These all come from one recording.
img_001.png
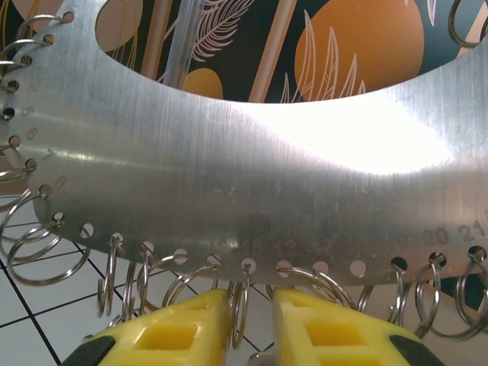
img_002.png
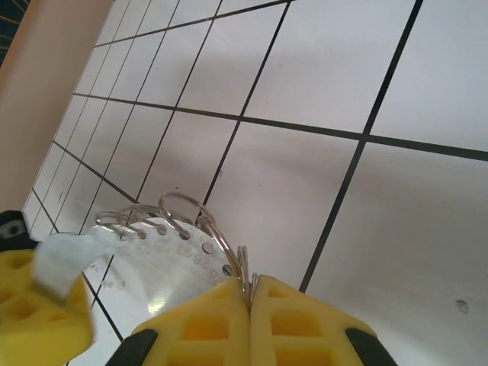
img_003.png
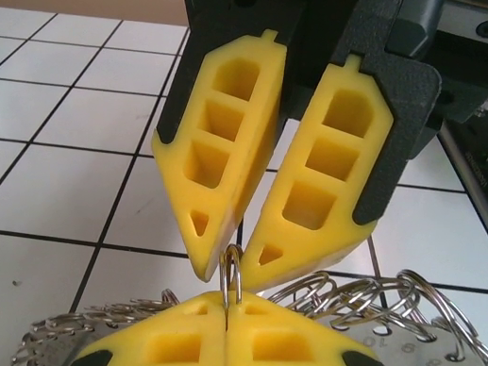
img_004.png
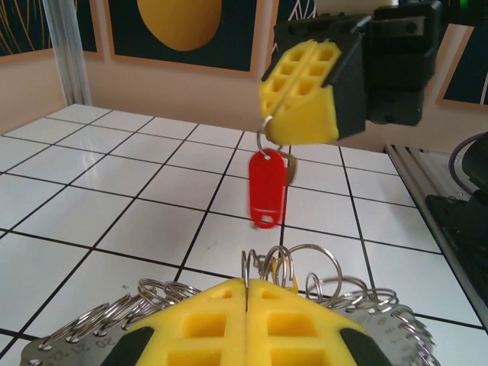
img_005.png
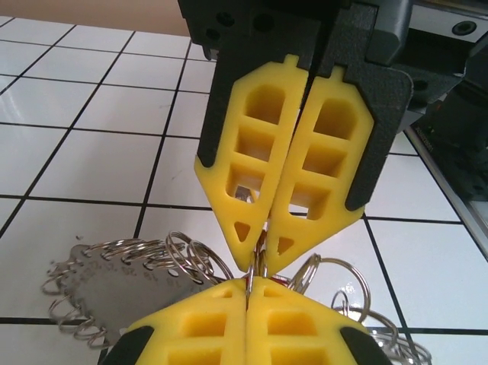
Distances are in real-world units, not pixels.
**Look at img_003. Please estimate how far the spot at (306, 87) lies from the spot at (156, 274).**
It's about 0.175 metres.

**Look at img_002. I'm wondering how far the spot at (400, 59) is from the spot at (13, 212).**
0.252 metres

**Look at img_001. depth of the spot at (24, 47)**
It's about 0.098 metres away.

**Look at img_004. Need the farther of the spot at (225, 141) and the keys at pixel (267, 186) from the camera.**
I'd go with the spot at (225, 141).

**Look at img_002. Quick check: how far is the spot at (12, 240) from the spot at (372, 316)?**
It's about 0.193 metres.

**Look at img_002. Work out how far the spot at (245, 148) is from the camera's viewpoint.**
That's 0.215 metres.

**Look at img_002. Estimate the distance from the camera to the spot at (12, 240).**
Roughly 0.169 metres from the viewpoint.

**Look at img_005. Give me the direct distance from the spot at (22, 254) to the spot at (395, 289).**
roughly 0.282 metres

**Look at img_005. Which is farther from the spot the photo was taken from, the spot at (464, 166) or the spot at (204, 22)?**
My answer is the spot at (464, 166).

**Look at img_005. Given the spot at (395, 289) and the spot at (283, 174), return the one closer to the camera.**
The spot at (283, 174) is closest.

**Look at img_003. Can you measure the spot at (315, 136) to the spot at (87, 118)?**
approx 0.330 metres

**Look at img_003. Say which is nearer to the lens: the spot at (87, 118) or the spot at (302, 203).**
The spot at (302, 203), it seems.

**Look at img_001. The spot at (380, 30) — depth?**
Close to 0.524 metres.

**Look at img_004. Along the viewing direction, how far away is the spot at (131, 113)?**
Maybe 0.735 metres.

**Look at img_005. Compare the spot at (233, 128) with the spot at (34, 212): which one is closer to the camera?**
The closer one is the spot at (233, 128).

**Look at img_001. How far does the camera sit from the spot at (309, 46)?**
It's about 0.605 metres away.

